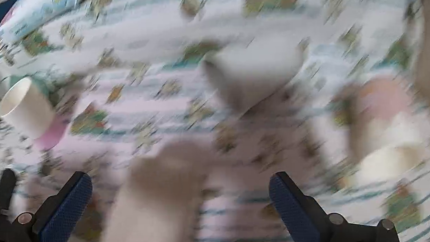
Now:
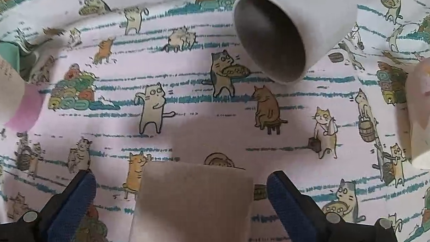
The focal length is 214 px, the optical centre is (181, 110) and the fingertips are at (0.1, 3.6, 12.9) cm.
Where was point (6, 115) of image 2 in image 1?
[36, 134]
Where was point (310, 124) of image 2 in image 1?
[258, 145]
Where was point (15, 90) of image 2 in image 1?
[46, 116]
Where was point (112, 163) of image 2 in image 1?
[112, 173]
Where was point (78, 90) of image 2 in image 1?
[93, 122]
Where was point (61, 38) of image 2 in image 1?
[82, 82]
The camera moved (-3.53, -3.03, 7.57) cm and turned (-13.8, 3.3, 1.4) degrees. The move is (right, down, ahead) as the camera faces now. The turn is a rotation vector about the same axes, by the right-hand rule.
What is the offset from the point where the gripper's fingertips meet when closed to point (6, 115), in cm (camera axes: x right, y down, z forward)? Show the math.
Match in image 1: (36, 134)
Lens distortion: too large to triangulate
Depth: about 18.3 cm
Right of the camera: about -20.1 cm
Down from the camera: about 0.6 cm
Offset = (right, down, depth) - fingertips = (-20.1, 0.6, 18.3) - (0.1, 3.6, 12.9) = (-20.2, -3.0, 5.4) cm
Is that point where the fingertips would close? no
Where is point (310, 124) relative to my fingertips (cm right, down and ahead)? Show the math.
Match in image 1: (258, 145)
Lens distortion: too large to triangulate
Depth: about 15.7 cm
Right of the camera: about 11.0 cm
Down from the camera: about 1.2 cm
Offset = (right, down, depth) - fingertips = (11.0, 1.2, 15.7) - (0.1, 3.6, 12.9) = (10.9, -2.4, 2.8) cm
Is that point where the fingertips would close? no
